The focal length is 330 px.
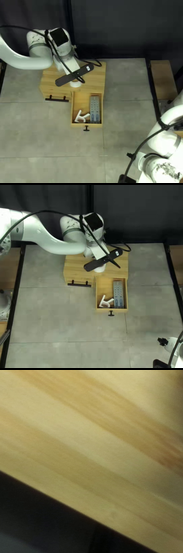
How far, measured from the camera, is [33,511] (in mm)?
474

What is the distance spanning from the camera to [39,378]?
0.177 meters

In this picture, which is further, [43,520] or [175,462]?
[43,520]

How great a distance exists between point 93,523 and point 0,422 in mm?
325

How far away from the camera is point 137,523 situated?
0.722 ft

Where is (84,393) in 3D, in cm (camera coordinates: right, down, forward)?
(-0.3, -3.5, 17.6)

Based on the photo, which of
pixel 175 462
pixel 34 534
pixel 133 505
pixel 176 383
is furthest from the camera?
pixel 34 534

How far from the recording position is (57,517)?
0.481 m

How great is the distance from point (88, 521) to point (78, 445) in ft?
1.046

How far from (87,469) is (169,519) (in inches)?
2.53

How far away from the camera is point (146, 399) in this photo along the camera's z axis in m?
0.170

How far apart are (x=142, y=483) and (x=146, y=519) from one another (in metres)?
0.031

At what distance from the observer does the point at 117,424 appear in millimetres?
182

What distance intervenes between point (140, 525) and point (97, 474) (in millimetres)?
49

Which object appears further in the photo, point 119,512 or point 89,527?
point 89,527

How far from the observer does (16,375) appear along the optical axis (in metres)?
0.179

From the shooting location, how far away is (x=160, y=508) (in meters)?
0.210

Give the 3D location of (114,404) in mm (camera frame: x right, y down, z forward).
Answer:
(12, -30, 175)

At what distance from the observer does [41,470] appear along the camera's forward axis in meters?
0.210

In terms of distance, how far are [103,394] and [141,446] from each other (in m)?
0.036

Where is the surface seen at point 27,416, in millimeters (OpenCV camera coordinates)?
(-34, -25, 191)

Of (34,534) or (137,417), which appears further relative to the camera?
(34,534)

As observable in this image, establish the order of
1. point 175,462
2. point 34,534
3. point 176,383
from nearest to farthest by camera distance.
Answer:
point 176,383 → point 175,462 → point 34,534
